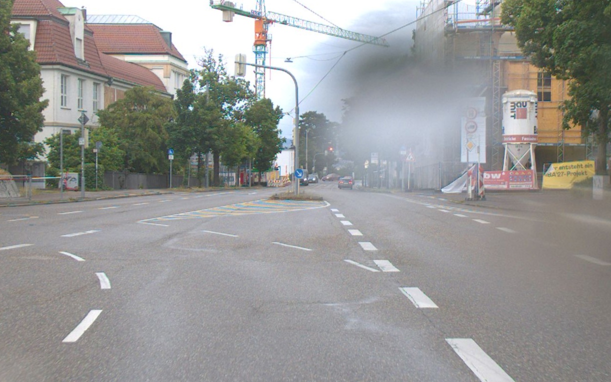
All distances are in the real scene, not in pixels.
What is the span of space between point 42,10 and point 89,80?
7584 millimetres

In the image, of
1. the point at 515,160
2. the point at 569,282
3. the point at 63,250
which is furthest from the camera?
the point at 515,160

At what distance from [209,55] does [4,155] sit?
37454mm

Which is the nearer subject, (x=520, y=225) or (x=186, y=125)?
(x=520, y=225)

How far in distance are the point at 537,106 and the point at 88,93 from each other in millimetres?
36379

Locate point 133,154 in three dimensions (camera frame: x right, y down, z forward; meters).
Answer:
(-13.25, -2.72, 62.30)

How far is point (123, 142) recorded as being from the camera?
6161 centimetres

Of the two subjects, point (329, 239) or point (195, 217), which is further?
point (195, 217)

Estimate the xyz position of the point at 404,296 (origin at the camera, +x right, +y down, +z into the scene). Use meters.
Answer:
(1.13, 1.15, 9.20)

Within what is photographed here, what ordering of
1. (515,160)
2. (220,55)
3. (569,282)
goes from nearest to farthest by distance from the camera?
1. (569,282)
2. (515,160)
3. (220,55)

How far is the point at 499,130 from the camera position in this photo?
196ft

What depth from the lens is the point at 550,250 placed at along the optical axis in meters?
14.8

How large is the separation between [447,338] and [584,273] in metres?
5.27

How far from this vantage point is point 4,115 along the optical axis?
45050 millimetres

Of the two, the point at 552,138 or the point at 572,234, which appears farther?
the point at 552,138

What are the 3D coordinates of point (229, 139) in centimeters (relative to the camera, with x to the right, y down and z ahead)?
(-733, -470, 7789)

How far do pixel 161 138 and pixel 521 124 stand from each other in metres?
28.0

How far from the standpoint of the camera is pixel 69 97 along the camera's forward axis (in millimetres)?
63960

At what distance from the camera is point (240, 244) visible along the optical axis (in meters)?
15.0

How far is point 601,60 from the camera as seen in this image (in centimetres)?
2883

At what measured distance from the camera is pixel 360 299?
29.7ft

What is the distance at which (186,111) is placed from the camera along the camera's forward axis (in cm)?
6100

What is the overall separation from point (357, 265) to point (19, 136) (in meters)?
36.6
